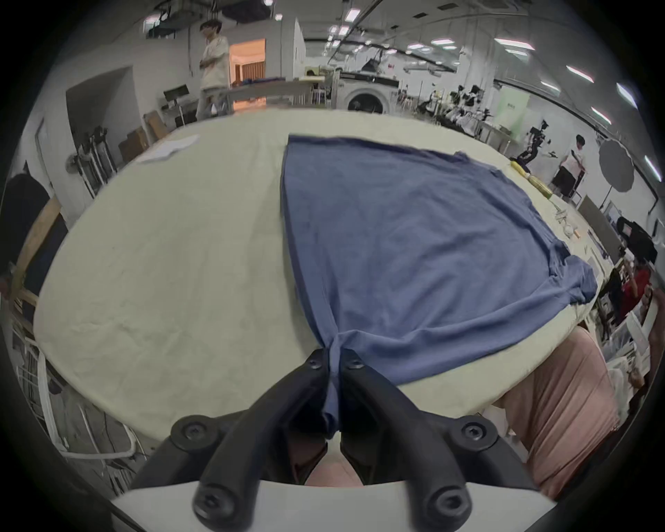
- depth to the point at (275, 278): 6.7 inches
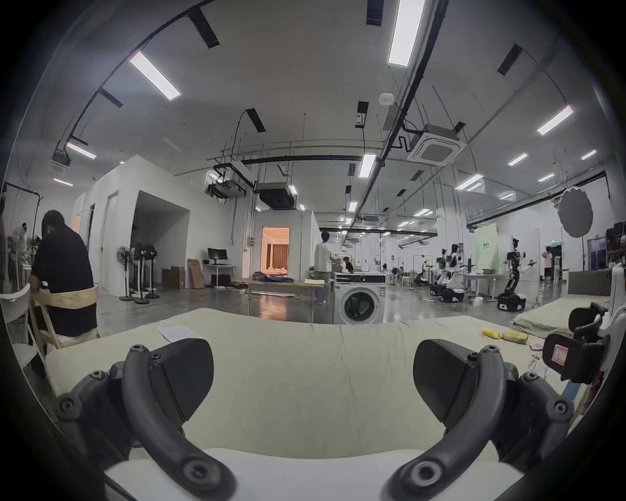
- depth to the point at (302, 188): 360.5 inches
